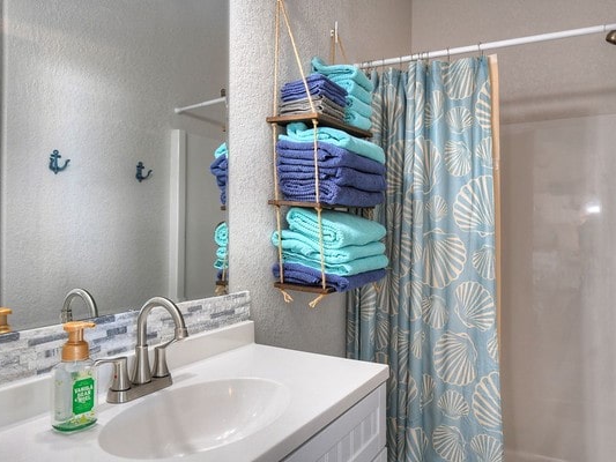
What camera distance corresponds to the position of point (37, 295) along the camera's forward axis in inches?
34.7

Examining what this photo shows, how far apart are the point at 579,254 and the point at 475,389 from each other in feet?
3.70

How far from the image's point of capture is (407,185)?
1.76 meters

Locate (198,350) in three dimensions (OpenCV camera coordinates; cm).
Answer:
(-27, 29, 115)

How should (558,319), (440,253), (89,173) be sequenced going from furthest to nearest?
(558,319) > (440,253) > (89,173)

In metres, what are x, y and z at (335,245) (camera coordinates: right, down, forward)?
(0.08, 0.04, 1.33)

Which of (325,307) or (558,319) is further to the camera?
(558,319)

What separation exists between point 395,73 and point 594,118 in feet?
3.85

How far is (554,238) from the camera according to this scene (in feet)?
7.80

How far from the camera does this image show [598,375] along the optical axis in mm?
2267

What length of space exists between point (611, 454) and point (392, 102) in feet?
6.55

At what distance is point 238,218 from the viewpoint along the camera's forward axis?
4.39 feet

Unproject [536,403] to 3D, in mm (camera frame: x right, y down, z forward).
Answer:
(1182, 893, 2400)

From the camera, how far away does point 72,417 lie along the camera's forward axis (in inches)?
30.0

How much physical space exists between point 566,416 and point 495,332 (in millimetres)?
1148

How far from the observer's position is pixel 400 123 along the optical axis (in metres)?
1.79

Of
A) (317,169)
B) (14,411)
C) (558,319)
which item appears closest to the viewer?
(14,411)

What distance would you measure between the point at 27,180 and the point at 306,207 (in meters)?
0.75

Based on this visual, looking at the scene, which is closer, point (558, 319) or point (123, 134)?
point (123, 134)

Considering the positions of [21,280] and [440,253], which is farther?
[440,253]

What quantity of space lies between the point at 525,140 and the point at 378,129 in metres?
1.06

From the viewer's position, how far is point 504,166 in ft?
8.13

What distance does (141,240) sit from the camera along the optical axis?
3.60 feet
